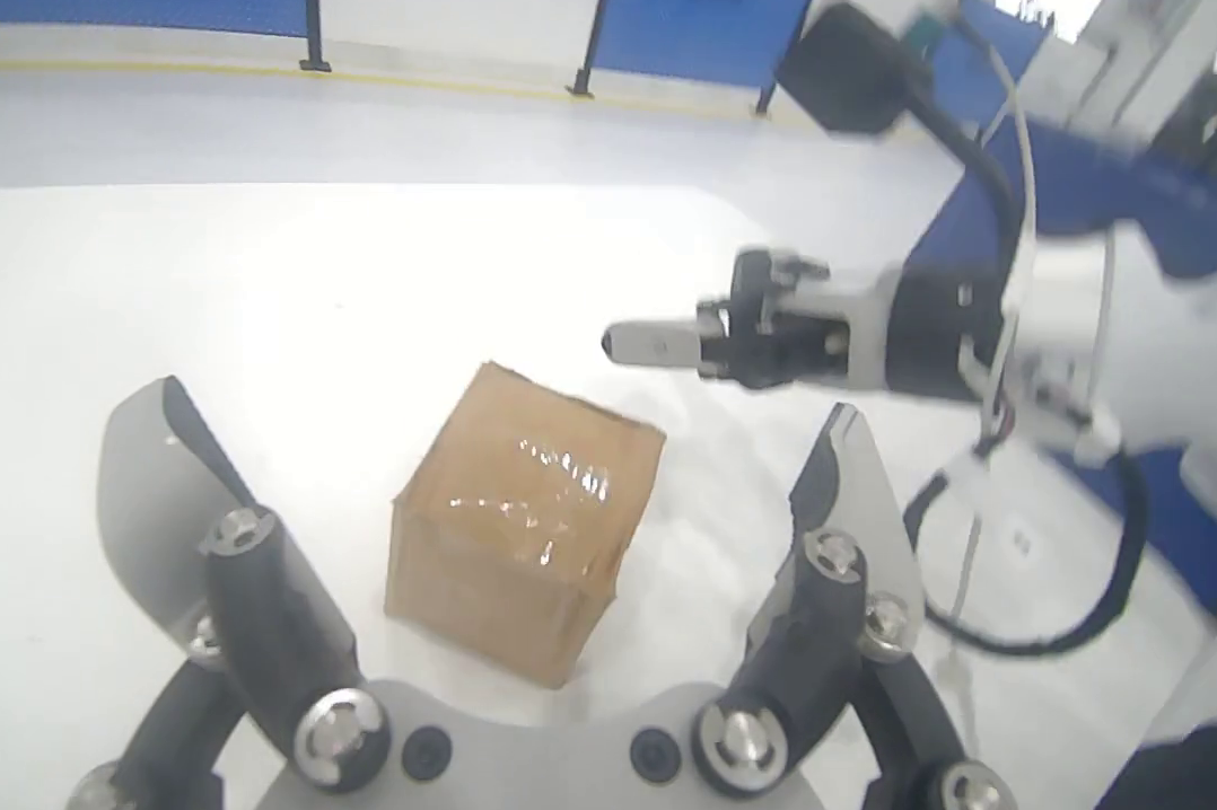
Measured along its longest side, the closed brown carton is about 4.2 inches.
The estimated width of the closed brown carton is 2.8 inches.
A straight line from the white table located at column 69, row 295 to the closed brown carton located at column 510, row 563 would be 13.4 inches long.
Relative to the camera, the white table sits at a depth of 12.6 inches.
The scene depth at the closed brown carton is 6.5 inches.
